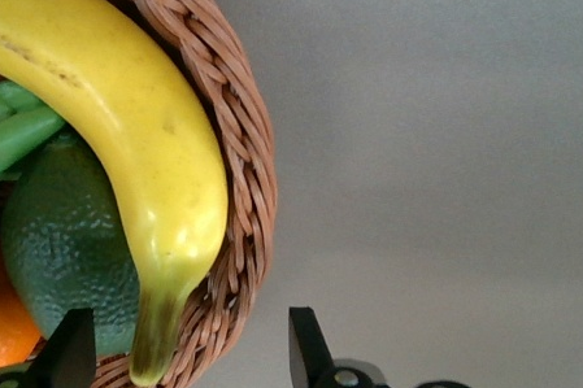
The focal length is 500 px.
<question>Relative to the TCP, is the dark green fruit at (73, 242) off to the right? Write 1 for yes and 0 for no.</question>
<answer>0</answer>
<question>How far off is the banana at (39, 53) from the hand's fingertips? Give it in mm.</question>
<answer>99mm.</answer>
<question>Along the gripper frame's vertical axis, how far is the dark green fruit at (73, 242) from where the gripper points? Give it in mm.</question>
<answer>Up: 27mm.</answer>
